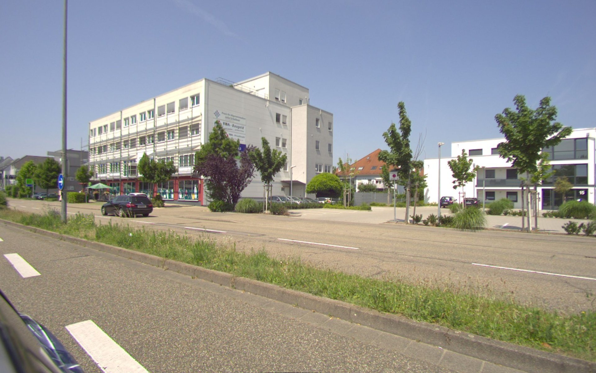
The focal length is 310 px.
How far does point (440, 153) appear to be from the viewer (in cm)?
1452

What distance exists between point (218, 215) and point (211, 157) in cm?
408

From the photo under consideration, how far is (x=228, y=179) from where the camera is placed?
24208 mm

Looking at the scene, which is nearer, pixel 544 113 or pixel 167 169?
pixel 544 113

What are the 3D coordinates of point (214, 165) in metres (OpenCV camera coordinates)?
(-5.49, -1.37, 21.59)

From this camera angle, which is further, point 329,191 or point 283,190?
point 283,190

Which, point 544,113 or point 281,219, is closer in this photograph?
point 544,113

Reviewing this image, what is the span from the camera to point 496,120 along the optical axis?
41.7ft

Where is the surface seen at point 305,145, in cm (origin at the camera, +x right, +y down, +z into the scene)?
(180, -575, 4526)

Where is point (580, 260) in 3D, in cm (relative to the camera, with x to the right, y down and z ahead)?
(704, 178, 759)

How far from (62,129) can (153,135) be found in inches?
1288

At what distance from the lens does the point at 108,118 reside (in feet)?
174

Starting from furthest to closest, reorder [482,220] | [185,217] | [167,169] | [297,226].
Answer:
1. [167,169]
2. [185,217]
3. [297,226]
4. [482,220]

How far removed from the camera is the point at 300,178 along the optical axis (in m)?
45.7

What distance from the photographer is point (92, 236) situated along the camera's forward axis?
927cm

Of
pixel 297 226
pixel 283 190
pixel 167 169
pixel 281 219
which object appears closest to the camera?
pixel 297 226

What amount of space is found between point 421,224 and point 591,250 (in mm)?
6766

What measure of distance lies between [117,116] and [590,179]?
65083 millimetres

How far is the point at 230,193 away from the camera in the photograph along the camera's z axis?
23971mm

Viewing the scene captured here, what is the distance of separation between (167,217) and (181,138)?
60.0 feet

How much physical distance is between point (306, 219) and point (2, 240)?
517 inches

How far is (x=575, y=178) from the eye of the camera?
35910 mm

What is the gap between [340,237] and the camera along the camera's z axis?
11680mm
